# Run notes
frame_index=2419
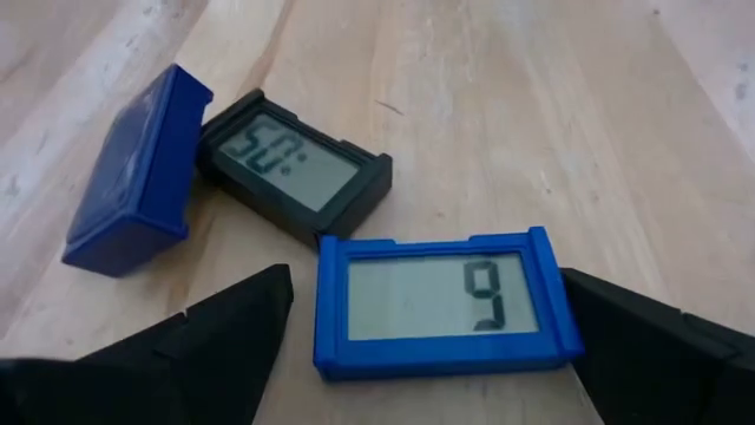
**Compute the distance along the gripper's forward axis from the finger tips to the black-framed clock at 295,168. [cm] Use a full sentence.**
The approach-axis offset between the TCP and the black-framed clock at 295,168 is 2.7 centimeters.

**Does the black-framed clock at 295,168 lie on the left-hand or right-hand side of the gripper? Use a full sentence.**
The lateral correction needed for the black-framed clock at 295,168 is to the left.

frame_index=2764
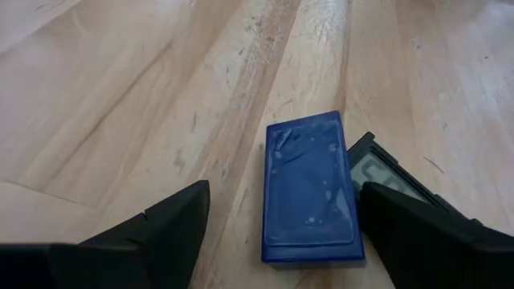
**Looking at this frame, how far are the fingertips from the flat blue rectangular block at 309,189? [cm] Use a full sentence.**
The straight-line distance between the gripper tips and the flat blue rectangular block at 309,189 is 1.5 centimeters.

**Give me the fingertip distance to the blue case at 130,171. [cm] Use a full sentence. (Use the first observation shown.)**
The distance from the fingertips to the blue case at 130,171 is 8.4 centimeters.

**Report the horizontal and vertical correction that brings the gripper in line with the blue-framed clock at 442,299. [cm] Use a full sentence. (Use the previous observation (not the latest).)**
The in-plane displacement between the gripper axis and the blue-framed clock at 442,299 amounts to 0.6 centimeters right and 0.0 centimeters down.

